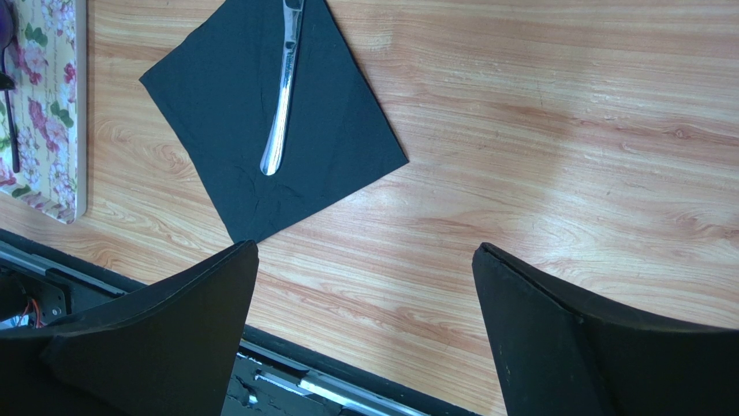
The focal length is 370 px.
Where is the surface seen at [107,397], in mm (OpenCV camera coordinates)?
(-46, 34, 66)

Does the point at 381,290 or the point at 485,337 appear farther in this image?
the point at 381,290

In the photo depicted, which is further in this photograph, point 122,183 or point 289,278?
point 122,183

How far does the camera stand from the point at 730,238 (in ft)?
0.762

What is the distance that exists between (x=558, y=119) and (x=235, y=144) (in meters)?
0.273

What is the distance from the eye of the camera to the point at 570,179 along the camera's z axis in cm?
25.7

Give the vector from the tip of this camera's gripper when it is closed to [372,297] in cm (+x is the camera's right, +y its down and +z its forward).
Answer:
(0.8, 6.5, 18.9)

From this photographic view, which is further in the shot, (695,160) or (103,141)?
(103,141)

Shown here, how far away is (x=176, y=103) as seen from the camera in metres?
0.367

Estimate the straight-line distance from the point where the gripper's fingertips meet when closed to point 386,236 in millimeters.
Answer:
170

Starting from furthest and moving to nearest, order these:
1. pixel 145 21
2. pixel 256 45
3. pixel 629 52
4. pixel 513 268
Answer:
pixel 145 21 > pixel 256 45 > pixel 629 52 > pixel 513 268

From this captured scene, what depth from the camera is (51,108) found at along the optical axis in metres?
0.433

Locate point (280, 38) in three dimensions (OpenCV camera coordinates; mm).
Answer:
(-70, -141, 310)

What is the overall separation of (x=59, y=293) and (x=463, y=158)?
0.565 meters

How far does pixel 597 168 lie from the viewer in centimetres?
25.0

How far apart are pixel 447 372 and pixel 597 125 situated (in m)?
0.231

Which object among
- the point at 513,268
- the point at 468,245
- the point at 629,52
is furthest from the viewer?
the point at 468,245

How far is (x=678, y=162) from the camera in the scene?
233 millimetres

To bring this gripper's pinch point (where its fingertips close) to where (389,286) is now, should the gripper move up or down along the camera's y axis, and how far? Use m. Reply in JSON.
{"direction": "down", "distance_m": 0.053}

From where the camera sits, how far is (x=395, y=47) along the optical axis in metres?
0.279

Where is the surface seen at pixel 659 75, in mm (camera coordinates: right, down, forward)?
(181, -81, 226)

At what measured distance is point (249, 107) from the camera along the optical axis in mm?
336

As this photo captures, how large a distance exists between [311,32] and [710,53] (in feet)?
0.864

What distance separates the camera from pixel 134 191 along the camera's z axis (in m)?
0.420

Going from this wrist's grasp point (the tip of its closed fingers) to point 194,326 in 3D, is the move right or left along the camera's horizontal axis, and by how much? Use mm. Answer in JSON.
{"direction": "left", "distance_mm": 44}

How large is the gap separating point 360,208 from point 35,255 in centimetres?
51.9

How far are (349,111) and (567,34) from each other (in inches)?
6.36
